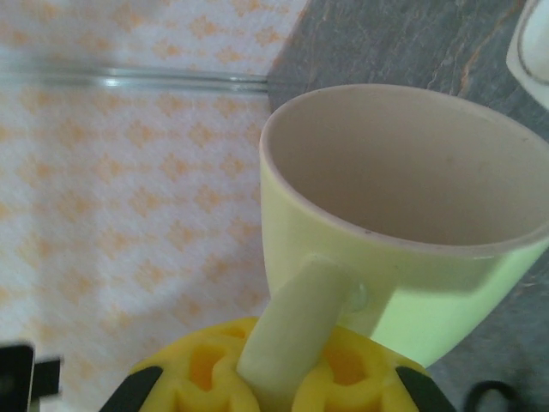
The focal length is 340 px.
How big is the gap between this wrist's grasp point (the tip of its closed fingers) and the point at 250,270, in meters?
0.622

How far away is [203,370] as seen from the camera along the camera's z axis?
6.9 cm

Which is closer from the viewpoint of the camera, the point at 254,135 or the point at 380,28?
the point at 380,28

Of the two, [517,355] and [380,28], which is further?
[380,28]

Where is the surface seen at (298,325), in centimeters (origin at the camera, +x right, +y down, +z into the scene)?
(0.4, 2.4, 6.5)

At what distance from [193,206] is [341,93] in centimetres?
60.3

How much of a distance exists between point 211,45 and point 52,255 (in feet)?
1.592

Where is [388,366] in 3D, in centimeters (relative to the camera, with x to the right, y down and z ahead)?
(2.1, 3.1, 6.4)

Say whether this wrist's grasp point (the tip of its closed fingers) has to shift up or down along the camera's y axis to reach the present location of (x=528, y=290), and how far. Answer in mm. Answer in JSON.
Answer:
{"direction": "down", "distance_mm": 33}

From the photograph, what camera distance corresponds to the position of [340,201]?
0.439ft

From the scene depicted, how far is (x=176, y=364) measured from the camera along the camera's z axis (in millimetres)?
64

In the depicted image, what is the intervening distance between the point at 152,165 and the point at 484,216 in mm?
663

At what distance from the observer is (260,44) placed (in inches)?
26.13

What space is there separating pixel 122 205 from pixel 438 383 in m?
0.583

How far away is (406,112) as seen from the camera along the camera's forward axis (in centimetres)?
12.2

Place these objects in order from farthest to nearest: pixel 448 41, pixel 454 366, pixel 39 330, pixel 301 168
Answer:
pixel 39 330 > pixel 454 366 > pixel 448 41 > pixel 301 168

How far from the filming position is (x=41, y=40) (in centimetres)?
58.0

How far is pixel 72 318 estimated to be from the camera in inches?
22.66

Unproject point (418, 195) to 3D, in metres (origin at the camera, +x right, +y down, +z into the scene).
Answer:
(0.052, -0.003, 0.125)

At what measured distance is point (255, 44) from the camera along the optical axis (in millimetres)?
662

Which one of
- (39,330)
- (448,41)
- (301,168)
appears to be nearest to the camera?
(301,168)

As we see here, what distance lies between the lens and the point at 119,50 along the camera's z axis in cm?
62.9

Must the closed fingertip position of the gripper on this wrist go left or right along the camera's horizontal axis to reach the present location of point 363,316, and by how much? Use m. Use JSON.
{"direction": "right", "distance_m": 0.020}

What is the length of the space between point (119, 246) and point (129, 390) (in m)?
0.634

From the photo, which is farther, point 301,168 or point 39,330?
point 39,330

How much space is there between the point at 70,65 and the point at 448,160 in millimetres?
740

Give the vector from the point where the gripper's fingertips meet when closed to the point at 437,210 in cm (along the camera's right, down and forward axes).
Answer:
(5.7, -3.2, 2.6)
